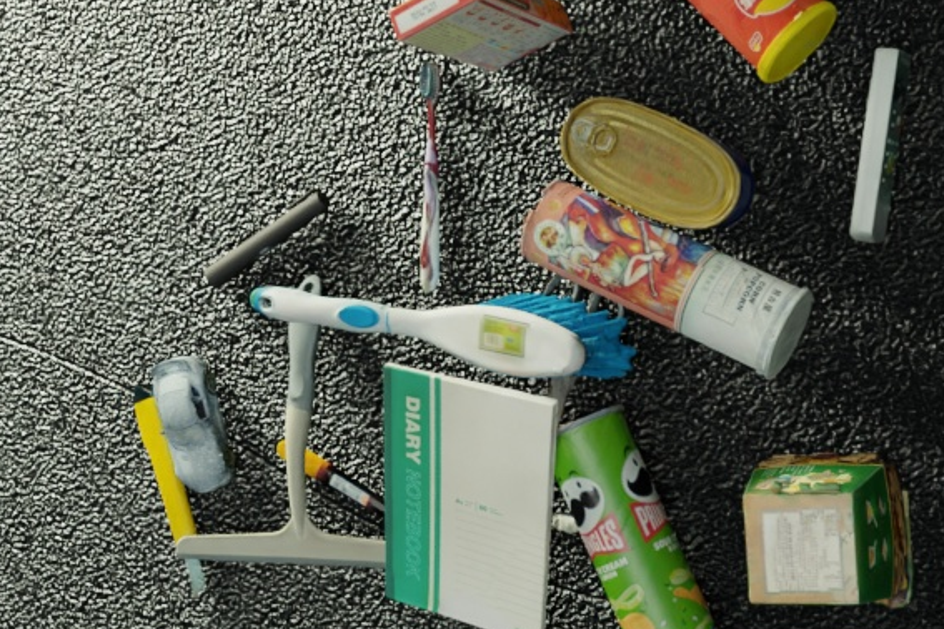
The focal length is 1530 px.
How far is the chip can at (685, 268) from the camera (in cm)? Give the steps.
Edges: (532, 209), (799, 340)
Real size across the line of sight ≈ 22.3 cm
Size in the image = √((799 - 532)² + (340 - 209)²) = 297 px
Distance = focal length · real size / size in the image = 1530 · 22.3 / 297 = 114.9 cm
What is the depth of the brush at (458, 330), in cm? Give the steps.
Edges: (258, 313), (623, 342)
Real size across the line of sight ≈ 28.7 cm
Size in the image = √((623 - 258)² + (342 - 313)²) = 366 px
Distance = focal length · real size / size in the image = 1530 · 28.7 / 366 = 120.0 cm
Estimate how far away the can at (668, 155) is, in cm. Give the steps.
Edges: (562, 123), (746, 206)
Real size across the line of sight ≈ 15.2 cm
Size in the image = √((746 - 562)² + (206 - 123)²) = 202 px
Distance = focal length · real size / size in the image = 1530 · 15.2 / 202 = 115.1 cm
